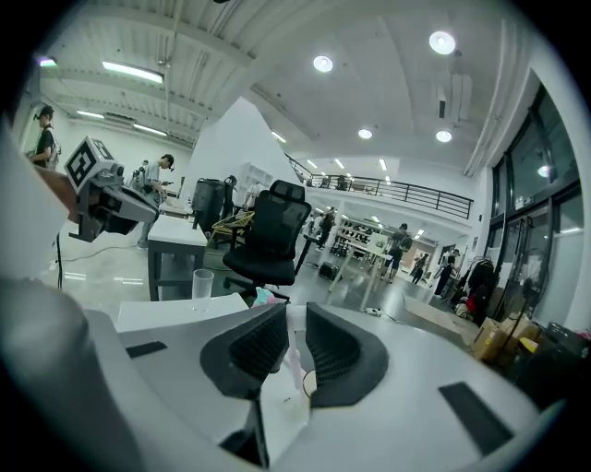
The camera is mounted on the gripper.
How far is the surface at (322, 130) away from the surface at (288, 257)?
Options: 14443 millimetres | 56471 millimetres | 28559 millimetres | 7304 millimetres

7304 millimetres

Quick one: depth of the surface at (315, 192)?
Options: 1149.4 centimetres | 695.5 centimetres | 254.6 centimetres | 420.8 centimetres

695.5 centimetres

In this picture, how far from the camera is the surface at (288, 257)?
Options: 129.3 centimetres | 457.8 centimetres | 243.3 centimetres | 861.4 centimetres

129.3 centimetres

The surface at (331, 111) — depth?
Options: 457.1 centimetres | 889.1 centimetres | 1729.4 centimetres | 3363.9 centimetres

457.1 centimetres

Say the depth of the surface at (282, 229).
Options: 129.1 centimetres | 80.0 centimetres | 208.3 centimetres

129.1 centimetres

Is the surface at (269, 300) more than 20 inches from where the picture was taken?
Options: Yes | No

No

